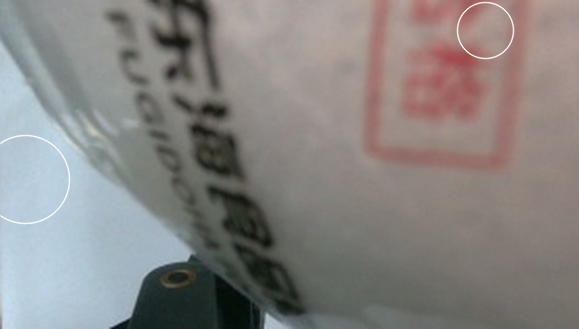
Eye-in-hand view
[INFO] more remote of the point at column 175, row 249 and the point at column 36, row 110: The point at column 36, row 110.
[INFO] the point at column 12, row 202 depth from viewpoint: 183mm.
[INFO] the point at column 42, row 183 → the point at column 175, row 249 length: 74mm.
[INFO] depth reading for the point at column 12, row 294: 157mm.
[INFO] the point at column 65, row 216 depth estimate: 176mm.
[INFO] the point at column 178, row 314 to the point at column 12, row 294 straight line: 119mm.
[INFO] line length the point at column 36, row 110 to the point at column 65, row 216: 71mm.
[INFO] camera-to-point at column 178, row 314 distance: 75mm.
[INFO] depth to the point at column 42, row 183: 187mm.
